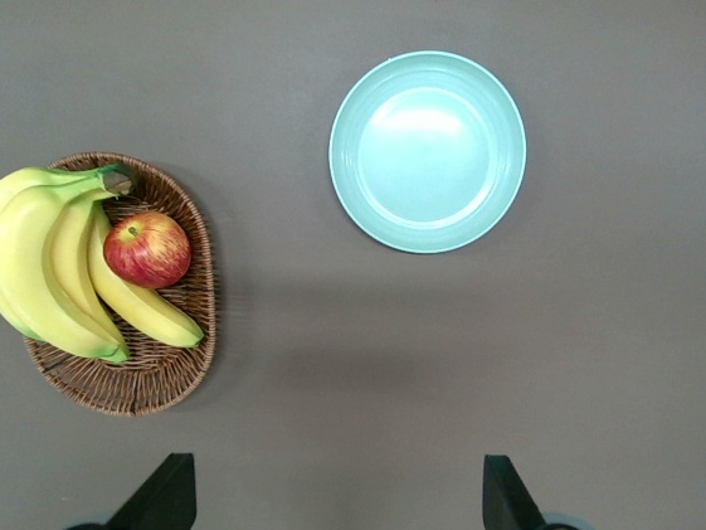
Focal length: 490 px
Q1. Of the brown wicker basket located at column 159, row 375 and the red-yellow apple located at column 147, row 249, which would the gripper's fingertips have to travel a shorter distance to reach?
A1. The red-yellow apple.

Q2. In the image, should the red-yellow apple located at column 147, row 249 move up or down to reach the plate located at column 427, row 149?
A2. Up.

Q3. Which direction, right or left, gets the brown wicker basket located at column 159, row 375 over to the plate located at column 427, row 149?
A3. Right.

